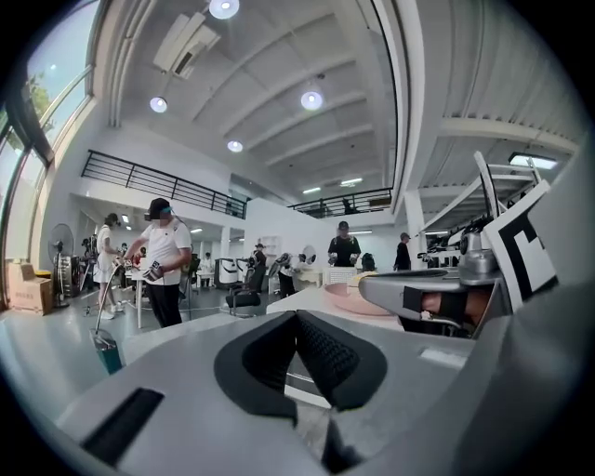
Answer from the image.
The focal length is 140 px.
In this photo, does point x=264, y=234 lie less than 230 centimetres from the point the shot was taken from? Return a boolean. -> false
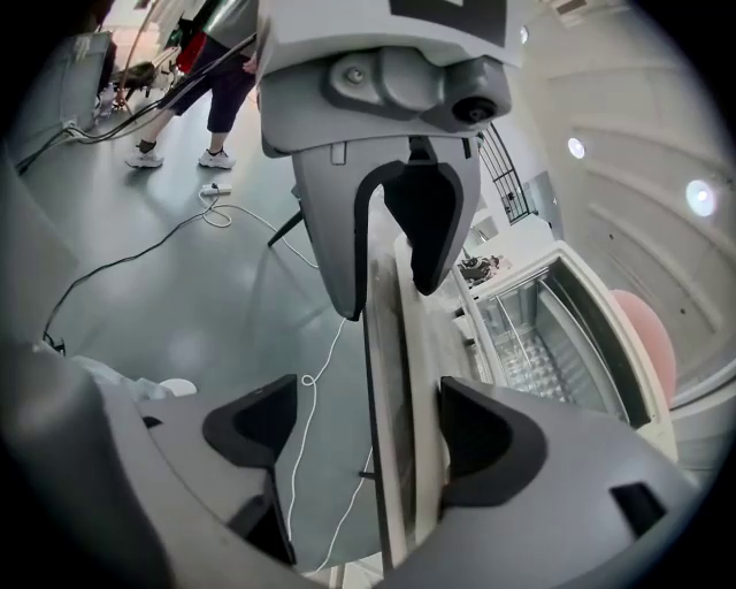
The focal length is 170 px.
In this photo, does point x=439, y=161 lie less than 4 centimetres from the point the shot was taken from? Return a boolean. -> false
